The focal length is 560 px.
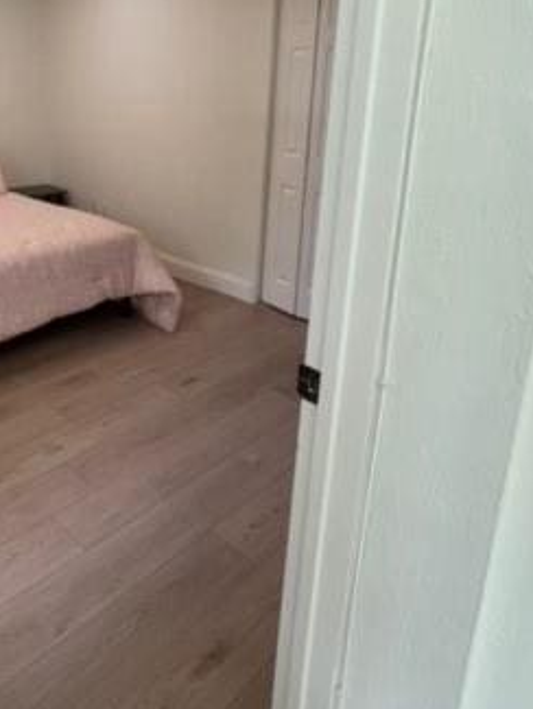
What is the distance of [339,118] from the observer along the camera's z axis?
0.76m

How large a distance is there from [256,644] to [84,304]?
178 centimetres

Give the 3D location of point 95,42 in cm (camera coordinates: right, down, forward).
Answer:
(-128, -235, 368)

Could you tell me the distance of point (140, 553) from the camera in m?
1.82

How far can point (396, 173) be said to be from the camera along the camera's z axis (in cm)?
74

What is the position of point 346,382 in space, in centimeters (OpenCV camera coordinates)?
(11, 3, 90)

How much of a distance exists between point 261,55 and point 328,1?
18.9 inches

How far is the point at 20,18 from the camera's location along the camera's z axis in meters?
3.75

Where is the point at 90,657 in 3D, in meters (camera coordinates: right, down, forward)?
(-0.45, 0.72, 1.53)

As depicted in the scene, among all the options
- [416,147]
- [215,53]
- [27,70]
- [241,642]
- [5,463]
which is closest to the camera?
[416,147]

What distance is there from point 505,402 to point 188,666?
1152 mm

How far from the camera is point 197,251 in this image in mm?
3794

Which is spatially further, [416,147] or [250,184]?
[250,184]

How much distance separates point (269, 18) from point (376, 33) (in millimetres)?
2710

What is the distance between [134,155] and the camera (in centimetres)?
383

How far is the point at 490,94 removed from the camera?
2.16ft

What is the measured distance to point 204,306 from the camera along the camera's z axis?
11.6 feet

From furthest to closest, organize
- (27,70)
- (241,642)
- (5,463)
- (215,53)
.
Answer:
(27,70) → (215,53) → (5,463) → (241,642)

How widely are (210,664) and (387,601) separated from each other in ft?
2.52

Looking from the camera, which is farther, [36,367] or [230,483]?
[36,367]

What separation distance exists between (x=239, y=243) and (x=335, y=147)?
2831 mm

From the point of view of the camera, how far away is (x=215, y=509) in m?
2.02

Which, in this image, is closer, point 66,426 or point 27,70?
point 66,426
